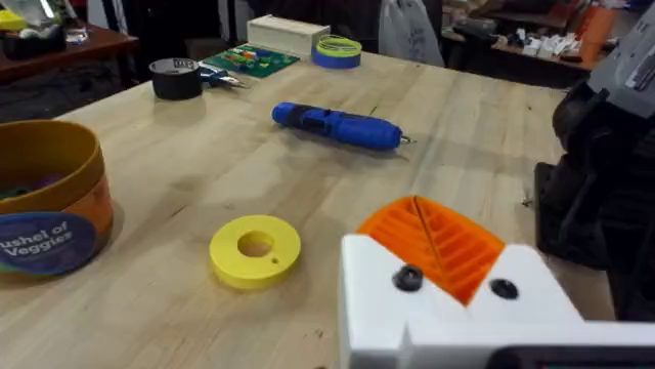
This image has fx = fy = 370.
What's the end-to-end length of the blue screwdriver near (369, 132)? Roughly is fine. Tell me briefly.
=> Approximately 23cm.
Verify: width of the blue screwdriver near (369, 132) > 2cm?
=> yes
